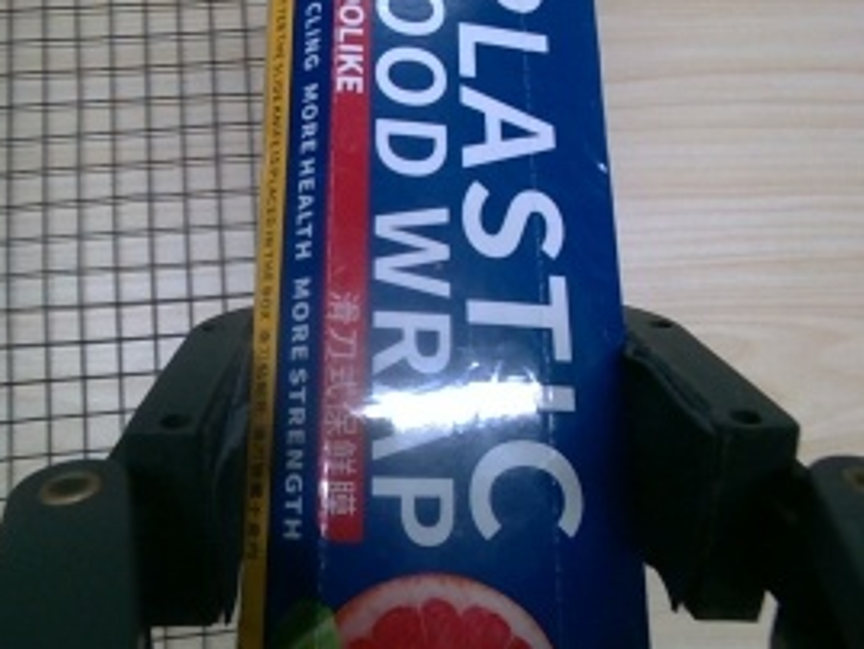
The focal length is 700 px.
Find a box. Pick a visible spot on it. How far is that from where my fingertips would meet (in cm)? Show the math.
Where the fingertips would meet: at (422, 361), depth ≈ 11.4 cm
Box: at (444, 563), depth ≈ 7.7 cm
Ahead = object depth - fingertip depth = 7.7 - 11.4 = -3.7 cm
Right of the fingertips ≈ -0.1 cm
Down from the fingertips ≈ 2.0 cm
Distance = √(ahead² + right² + down²) = √((-3.7)² + (-0.1)² + 2.0²) = 4.2 cm
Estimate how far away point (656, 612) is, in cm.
25.0
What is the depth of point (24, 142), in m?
0.260
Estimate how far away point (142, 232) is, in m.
0.258
